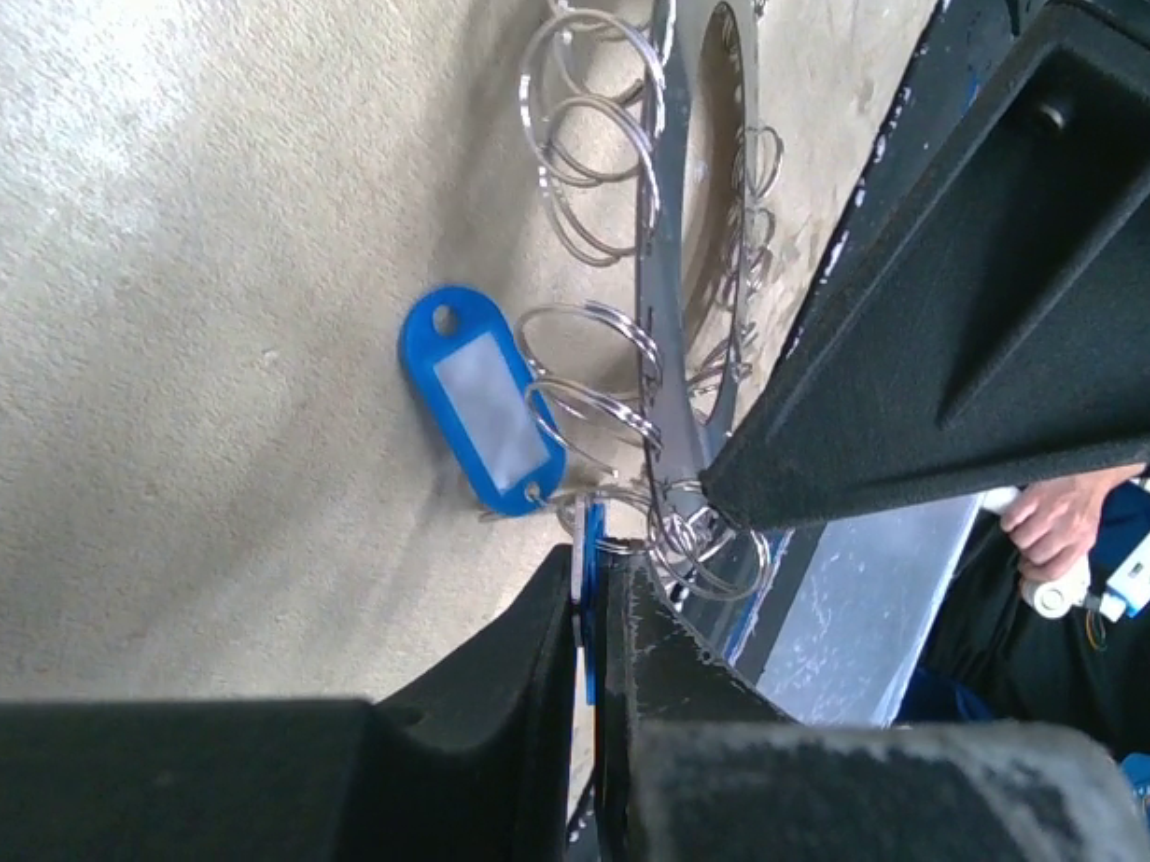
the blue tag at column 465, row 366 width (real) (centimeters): 2.0
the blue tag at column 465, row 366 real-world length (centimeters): 4.6
